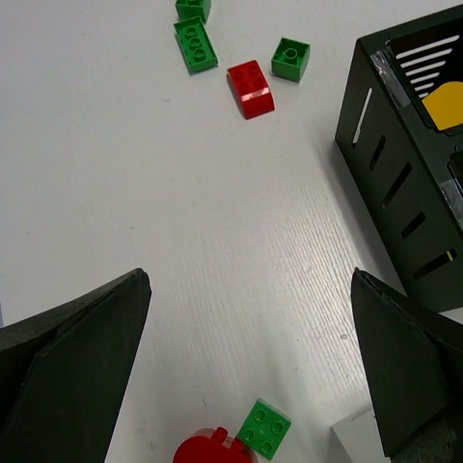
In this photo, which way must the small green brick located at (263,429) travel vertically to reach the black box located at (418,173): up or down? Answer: up
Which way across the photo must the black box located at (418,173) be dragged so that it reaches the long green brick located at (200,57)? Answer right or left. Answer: left
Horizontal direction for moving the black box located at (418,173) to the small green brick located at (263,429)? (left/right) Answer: left
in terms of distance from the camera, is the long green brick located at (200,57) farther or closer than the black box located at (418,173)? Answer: farther
